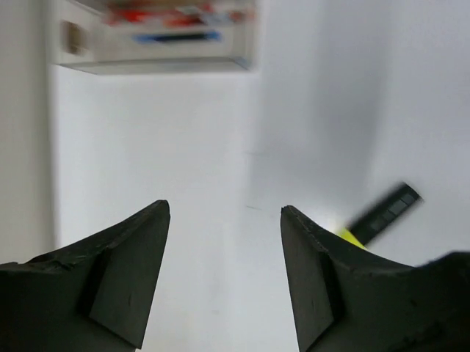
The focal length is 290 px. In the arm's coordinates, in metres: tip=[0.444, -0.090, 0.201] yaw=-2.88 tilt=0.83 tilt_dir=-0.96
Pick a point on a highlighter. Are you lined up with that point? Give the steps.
Highlighter: at (383, 214)
Going straight down, the gripper lands at: (288, 176)
Error right in the picture ~ 0.098 m
Error up in the picture ~ -0.033 m
Picture right, in the arm's axes = (cos(yaw), sin(yaw)) = (cos(-2.88), sin(-2.88)) = (-0.966, -0.259)
Picture up, in the arm's axes = (-sin(yaw), cos(yaw)) = (0.259, -0.966)
Move = error right * picture right + error up * picture up = 0.098 * (-0.966, -0.259) + (-0.033) * (0.259, -0.966) = (-0.103, 0.006) m
Goal = tip + move = (0.444, -0.090) + (-0.103, 0.006) = (0.341, -0.084) m
Distance to move = sqrt((-0.103)**2 + 0.006**2) = 0.103 m
Lined up (within 0.02 m)? 0.103 >= 0.02, so no
